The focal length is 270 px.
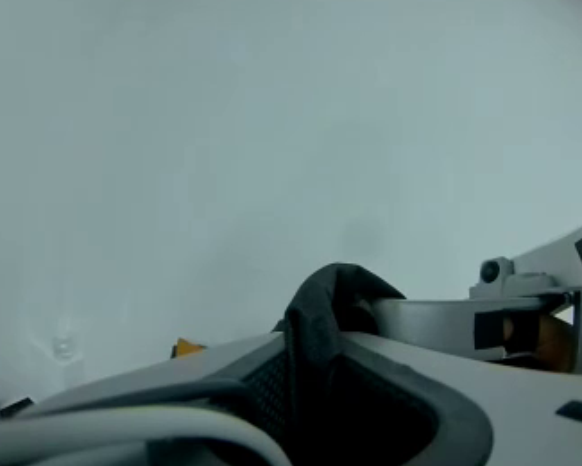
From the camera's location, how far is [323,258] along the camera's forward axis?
29.50 inches

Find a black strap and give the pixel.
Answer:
[339, 371]

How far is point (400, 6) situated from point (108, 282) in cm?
139.4

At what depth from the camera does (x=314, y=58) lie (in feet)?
2.469

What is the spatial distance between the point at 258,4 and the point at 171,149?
617 mm

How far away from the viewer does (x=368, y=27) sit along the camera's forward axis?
732 millimetres

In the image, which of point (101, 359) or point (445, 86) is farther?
point (101, 359)

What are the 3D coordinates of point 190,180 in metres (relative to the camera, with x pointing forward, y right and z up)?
(0.790, -0.308, 0.157)

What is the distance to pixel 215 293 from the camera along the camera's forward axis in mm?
781

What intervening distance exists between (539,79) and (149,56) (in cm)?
144.1

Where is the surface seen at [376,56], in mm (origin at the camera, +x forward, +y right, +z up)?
(730, 274, 562)

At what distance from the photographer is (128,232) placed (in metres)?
0.810

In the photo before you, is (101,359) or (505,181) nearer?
(505,181)

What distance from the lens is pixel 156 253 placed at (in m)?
0.799

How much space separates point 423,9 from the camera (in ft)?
2.324

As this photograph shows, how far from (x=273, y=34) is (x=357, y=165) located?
539 millimetres

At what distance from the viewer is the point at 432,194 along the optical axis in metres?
0.711

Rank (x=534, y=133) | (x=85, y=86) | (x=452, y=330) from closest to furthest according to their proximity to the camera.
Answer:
(x=452, y=330) < (x=534, y=133) < (x=85, y=86)
